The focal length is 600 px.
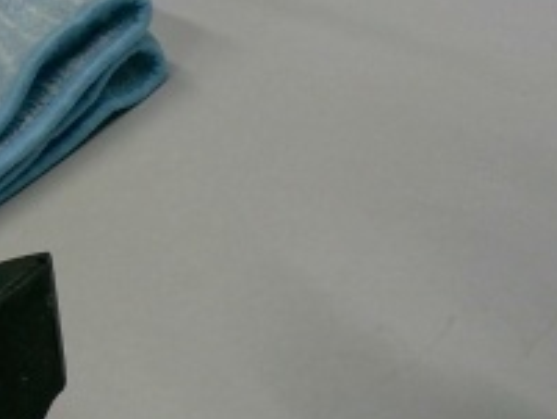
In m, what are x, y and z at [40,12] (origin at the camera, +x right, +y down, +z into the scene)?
(-0.096, -0.079, 0.248)

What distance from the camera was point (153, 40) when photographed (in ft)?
0.768

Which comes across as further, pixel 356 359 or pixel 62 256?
pixel 62 256

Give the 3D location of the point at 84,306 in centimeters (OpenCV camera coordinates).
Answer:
(-5.7, 2.9, 17.8)

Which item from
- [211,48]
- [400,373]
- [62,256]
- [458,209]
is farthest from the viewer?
[211,48]

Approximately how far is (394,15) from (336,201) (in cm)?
9.5

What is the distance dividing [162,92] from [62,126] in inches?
1.59

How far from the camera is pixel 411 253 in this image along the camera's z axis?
0.162 metres

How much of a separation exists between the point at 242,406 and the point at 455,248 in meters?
0.069

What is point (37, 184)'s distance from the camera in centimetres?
22.0

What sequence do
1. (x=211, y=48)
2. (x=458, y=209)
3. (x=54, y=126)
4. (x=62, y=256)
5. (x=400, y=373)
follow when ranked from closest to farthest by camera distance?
1. (x=400, y=373)
2. (x=458, y=209)
3. (x=62, y=256)
4. (x=54, y=126)
5. (x=211, y=48)

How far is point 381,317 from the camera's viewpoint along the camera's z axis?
15.2cm

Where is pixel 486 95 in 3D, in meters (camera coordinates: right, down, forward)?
(0.068, -0.037, 0.195)

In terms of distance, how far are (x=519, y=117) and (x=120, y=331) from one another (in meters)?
0.135

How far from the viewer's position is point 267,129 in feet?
0.687

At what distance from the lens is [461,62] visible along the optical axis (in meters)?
0.208

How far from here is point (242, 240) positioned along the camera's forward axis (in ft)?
0.591

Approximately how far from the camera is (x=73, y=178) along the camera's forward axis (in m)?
0.217

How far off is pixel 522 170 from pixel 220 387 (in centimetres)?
10.4

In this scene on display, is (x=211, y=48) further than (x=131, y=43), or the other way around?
(x=211, y=48)

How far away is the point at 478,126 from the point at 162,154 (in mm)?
107

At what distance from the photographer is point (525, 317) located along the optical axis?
0.143 m

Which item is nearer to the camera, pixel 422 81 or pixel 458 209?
pixel 458 209
